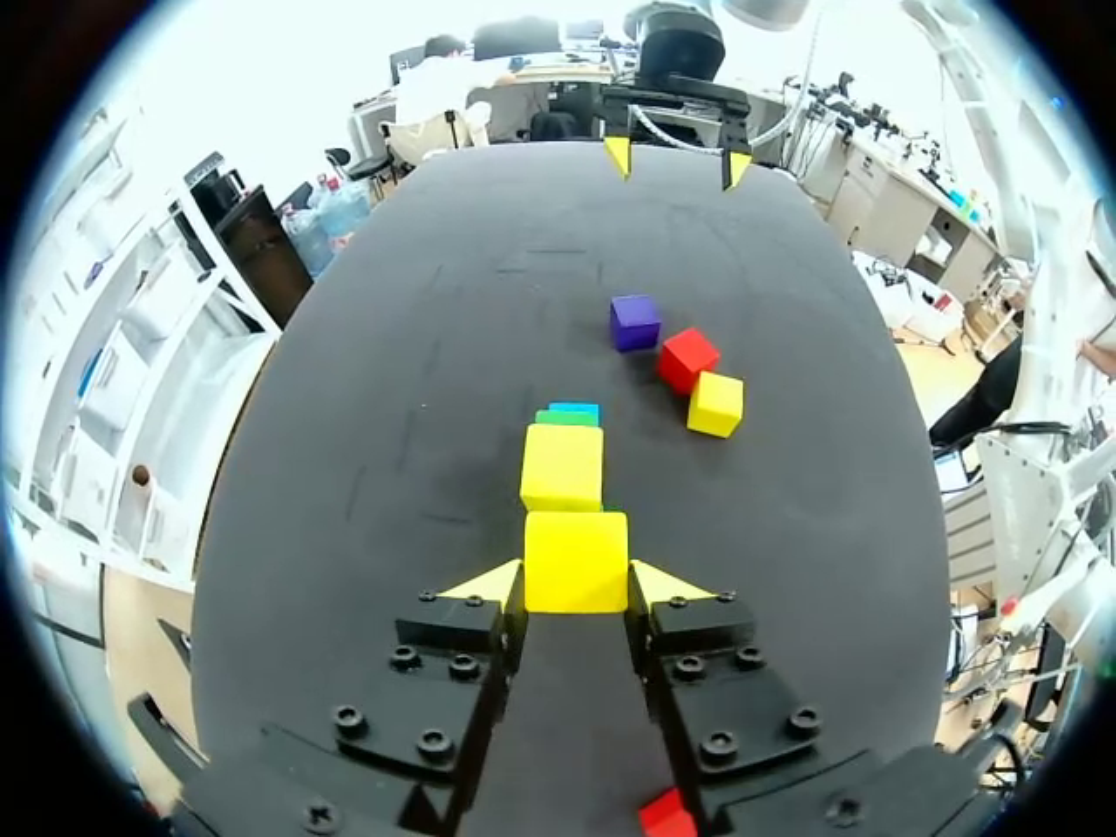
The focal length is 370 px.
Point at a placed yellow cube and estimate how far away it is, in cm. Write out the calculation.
Location: (562, 464)
Edge pixels: (522, 467), (602, 467)
Span in the image = 602 - 522 = 80 px
Real span ≈ 3.1 cm
Distance = focal length · real span / span in the image = 370 · 3.1 / 80 = 14.3 cm
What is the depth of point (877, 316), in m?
0.308
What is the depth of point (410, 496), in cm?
22.5
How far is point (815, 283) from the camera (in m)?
0.326
